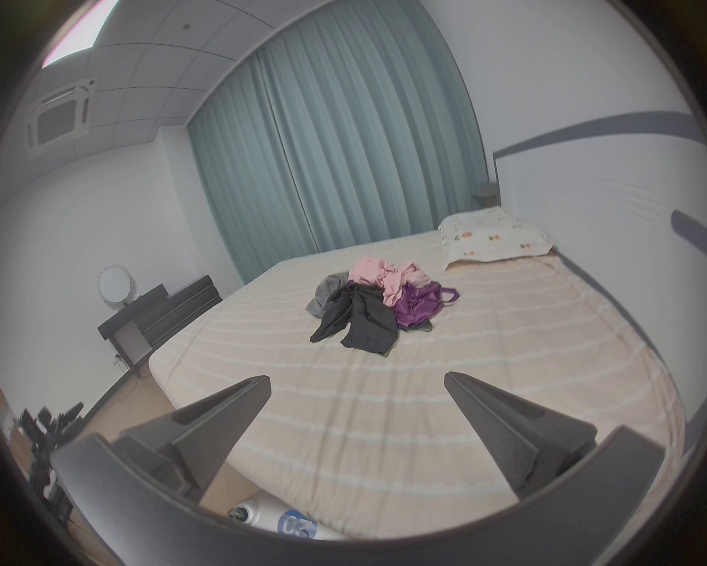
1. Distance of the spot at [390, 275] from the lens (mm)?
597 mm from the camera.
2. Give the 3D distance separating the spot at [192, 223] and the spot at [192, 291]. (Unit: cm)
Around 94.0 cm.
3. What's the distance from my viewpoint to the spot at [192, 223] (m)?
Depth: 2.117 m.
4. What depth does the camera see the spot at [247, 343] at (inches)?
That's 25.5 in.
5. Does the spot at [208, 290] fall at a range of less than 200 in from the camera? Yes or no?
Yes
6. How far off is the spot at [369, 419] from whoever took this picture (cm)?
Roughly 29.7 cm.
